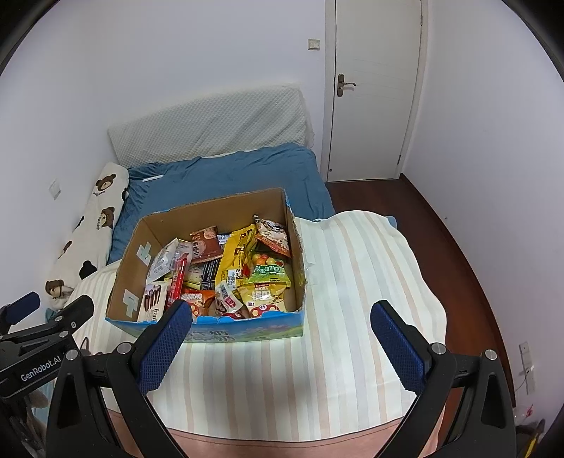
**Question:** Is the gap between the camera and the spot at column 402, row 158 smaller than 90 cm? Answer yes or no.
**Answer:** no

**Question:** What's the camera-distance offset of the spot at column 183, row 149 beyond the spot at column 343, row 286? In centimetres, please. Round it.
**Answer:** 108 cm

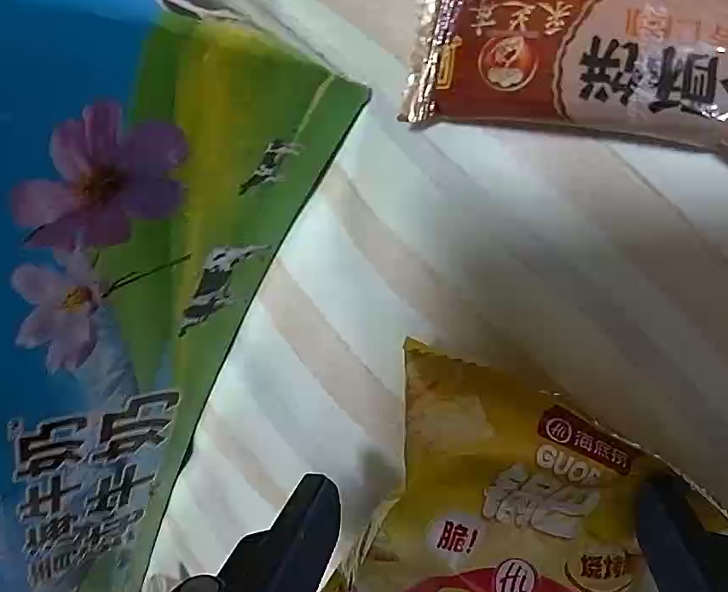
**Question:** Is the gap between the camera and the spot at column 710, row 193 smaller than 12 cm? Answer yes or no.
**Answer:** yes

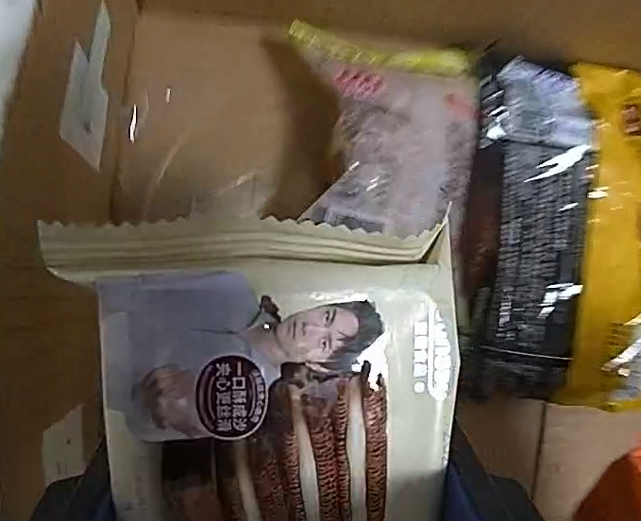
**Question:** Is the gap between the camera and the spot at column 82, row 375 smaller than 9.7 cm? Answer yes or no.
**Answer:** no

